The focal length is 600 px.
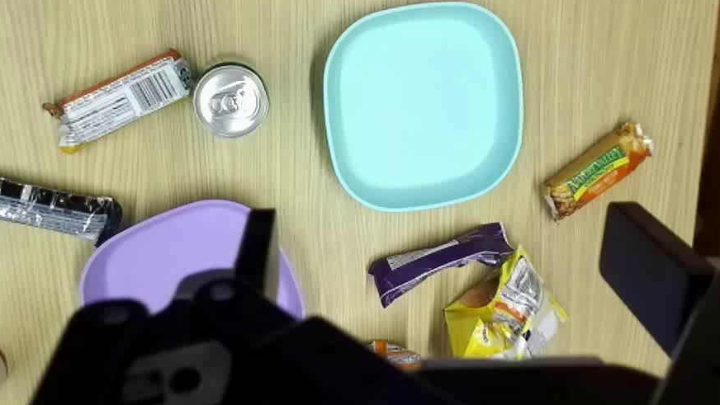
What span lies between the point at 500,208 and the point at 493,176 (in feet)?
0.170

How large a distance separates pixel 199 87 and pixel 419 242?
28.6 cm

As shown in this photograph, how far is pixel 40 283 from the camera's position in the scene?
538 millimetres

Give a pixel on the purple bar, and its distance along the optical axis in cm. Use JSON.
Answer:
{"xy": [441, 261], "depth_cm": 58.5}

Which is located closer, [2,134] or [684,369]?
[684,369]

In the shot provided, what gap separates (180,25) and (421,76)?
0.224 meters

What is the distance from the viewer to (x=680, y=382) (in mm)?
84

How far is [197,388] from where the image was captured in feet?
0.347

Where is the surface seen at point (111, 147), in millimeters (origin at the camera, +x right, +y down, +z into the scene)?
(-219, -49, 519)

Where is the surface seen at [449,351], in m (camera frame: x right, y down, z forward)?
(0.094, 0.158, 0.659)

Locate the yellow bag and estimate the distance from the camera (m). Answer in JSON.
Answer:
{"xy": [495, 317], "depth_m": 0.613}

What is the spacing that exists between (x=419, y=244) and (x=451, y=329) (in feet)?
0.302

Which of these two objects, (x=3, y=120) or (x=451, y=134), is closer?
(x=3, y=120)

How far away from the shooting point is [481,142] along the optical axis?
598 mm

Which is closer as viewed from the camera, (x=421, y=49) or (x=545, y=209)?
(x=421, y=49)

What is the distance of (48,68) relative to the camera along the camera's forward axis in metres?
0.489

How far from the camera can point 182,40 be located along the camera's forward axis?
50.7cm

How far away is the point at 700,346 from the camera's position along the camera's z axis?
0.300 ft

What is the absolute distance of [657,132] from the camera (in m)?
0.642
